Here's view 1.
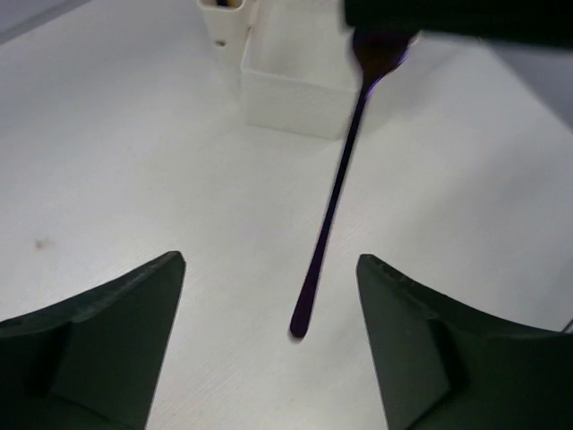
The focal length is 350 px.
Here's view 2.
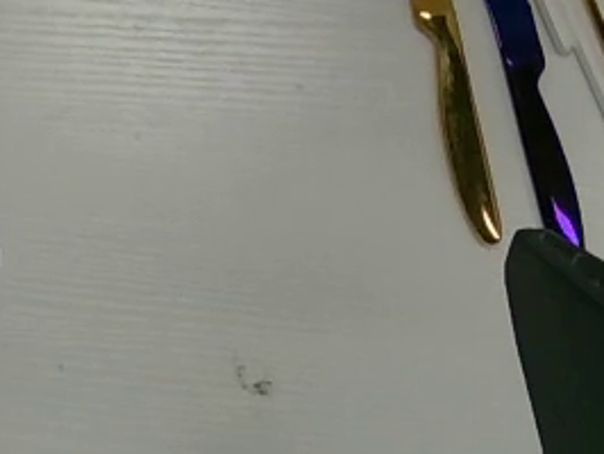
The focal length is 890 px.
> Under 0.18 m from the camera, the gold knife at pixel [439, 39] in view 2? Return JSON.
{"result": false}
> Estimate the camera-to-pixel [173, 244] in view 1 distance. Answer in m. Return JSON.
{"result_m": 0.387}
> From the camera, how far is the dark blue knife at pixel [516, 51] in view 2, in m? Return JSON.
{"result_m": 0.396}
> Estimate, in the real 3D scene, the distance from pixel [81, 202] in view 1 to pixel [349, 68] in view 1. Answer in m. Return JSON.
{"result_m": 0.371}
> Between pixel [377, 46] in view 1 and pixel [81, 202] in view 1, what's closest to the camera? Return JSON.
{"result": "pixel [377, 46] in view 1"}
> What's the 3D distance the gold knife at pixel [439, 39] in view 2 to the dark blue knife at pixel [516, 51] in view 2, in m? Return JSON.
{"result_m": 0.035}
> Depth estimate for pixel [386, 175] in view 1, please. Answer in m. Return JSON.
{"result_m": 0.431}
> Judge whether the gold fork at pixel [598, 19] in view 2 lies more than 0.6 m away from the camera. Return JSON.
{"result": false}
